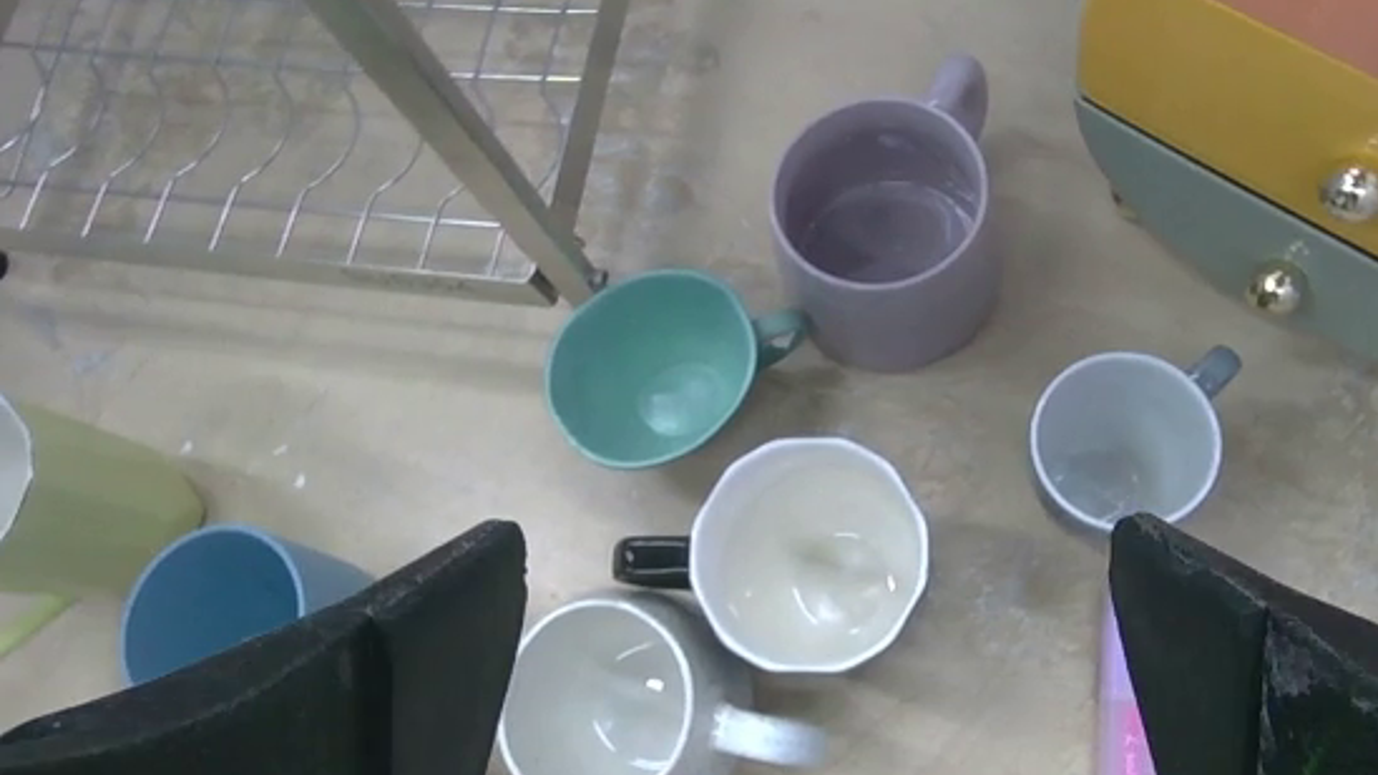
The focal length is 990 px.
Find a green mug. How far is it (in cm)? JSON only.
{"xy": [657, 363], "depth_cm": 47.7}
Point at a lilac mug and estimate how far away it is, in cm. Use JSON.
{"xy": [886, 237], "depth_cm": 48.3}
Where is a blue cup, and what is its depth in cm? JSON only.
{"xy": [227, 585], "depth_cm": 41.7}
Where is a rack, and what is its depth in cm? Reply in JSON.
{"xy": [282, 89], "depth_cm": 56.7}
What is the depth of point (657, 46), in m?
0.541
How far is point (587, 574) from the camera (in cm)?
46.9
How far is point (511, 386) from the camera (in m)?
0.500
